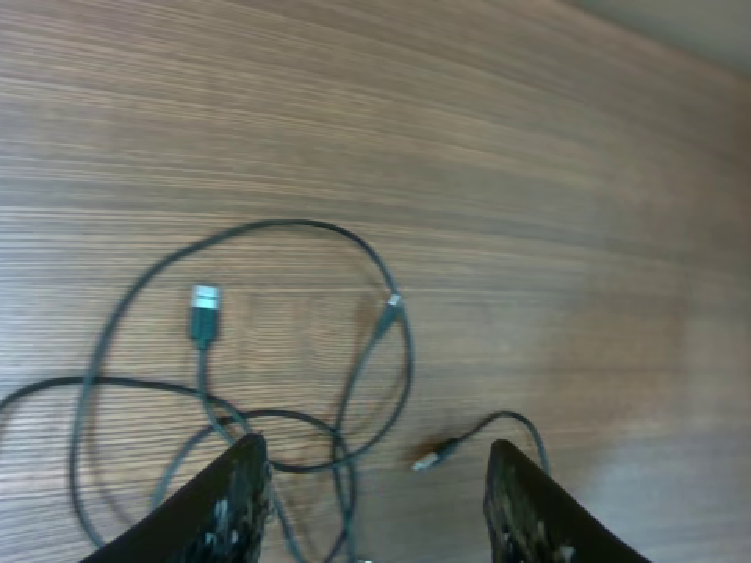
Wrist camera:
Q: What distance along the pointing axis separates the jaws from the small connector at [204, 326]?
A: 16.1 centimetres
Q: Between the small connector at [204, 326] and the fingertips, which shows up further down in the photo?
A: the fingertips
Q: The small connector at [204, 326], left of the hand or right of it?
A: left
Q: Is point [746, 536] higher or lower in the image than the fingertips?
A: lower
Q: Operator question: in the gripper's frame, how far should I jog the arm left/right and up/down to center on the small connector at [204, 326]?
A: 9.5 centimetres left and 6.7 centimetres down
